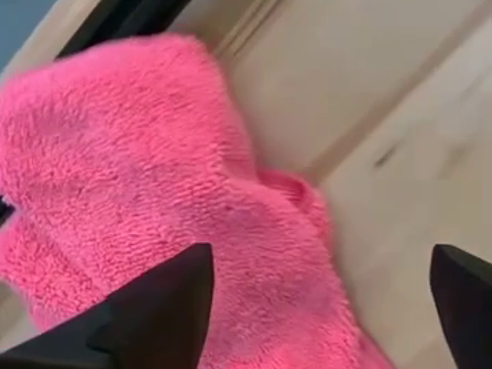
If I wanted my jaws lined up with the pink cloth @ 174,226, how far would I slide sideways (cm)? left: 5.3 cm
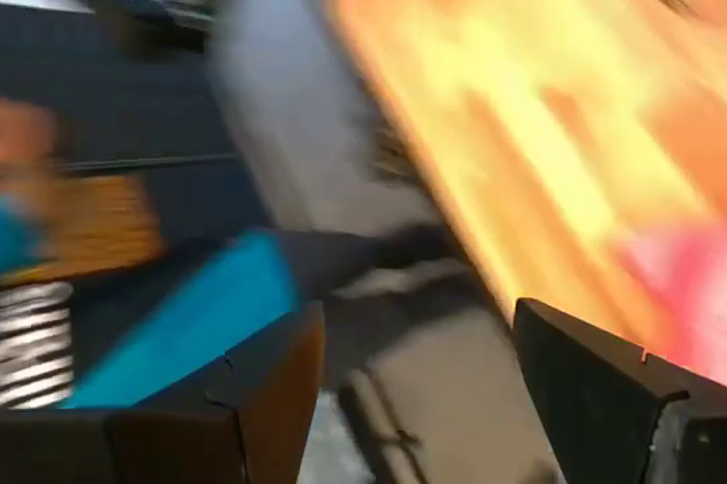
If I wanted my jaws lined up with the pink towel @ 724,291, how far would I slide sideways (cm)? right: 21.5 cm
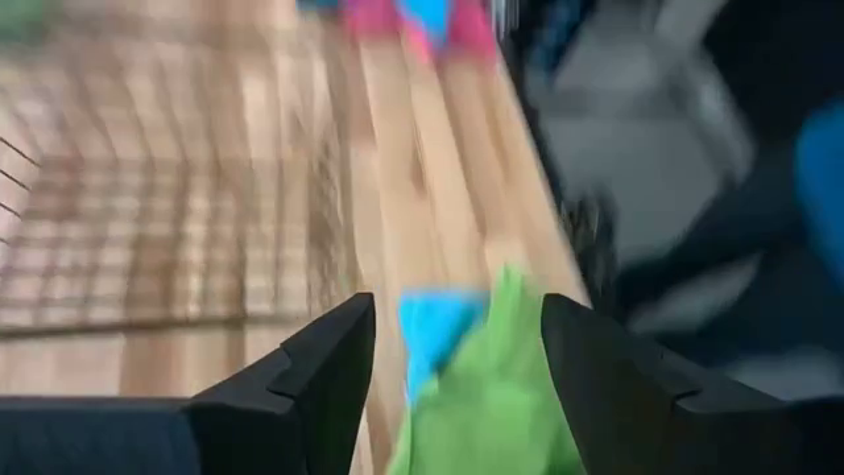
If I wanted my jaws lined up with the green microfiber towel @ 495,388, how far would I slide sideways (cm)? right: 4.4 cm
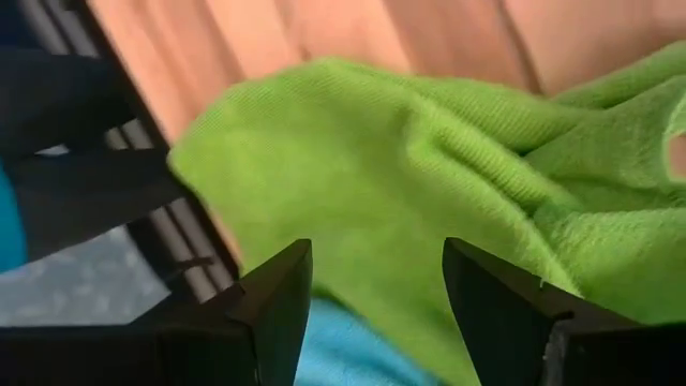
If I wanted my jaws lined up with the green towel @ 430,139, how far would I slide sideways (cm)? right: 2.2 cm
